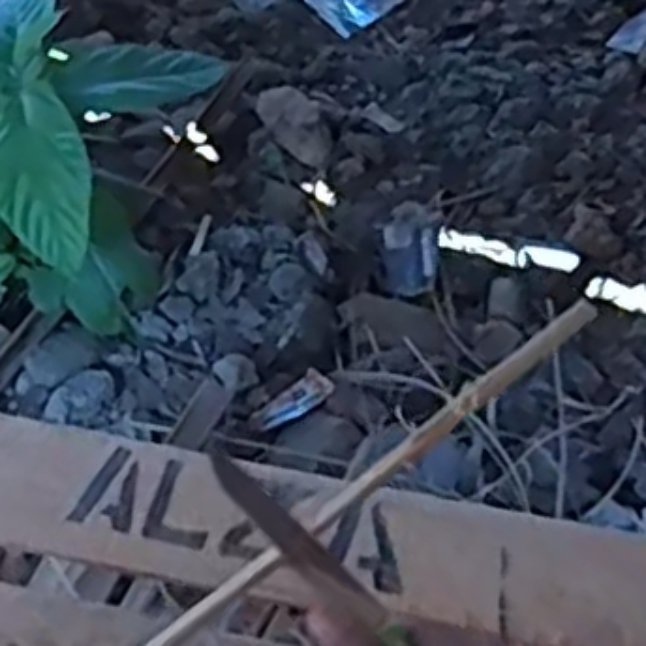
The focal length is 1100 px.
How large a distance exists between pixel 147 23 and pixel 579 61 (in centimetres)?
76.4

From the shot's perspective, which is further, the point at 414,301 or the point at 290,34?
the point at 290,34

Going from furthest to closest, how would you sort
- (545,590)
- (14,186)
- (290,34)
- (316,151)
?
(290,34)
(316,151)
(14,186)
(545,590)

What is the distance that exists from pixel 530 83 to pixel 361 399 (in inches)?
30.14

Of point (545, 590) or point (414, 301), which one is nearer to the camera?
point (545, 590)

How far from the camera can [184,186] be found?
5.303 feet

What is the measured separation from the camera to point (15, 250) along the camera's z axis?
1.39m

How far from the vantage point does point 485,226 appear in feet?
5.18

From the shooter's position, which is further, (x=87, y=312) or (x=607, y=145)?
(x=607, y=145)

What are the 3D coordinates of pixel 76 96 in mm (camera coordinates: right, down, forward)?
(-276, -253, 1205)

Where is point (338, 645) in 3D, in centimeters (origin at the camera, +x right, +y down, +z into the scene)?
(0.5, 11.7, 41.4)

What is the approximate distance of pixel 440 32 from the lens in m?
1.99

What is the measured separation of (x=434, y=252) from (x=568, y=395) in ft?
0.98

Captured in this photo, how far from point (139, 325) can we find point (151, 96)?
315 millimetres

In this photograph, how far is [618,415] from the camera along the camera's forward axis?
132.0cm

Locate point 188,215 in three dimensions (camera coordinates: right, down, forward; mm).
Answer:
(-195, -157, 1590)

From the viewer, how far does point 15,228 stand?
1149mm

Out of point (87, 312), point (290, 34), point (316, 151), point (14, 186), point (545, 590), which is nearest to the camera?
point (545, 590)

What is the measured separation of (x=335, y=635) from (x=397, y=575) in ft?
0.84

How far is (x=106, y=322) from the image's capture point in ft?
4.14

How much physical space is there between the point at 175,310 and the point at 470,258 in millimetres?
406

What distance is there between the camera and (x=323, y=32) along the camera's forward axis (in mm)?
1954

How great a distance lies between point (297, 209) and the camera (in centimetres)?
157.3
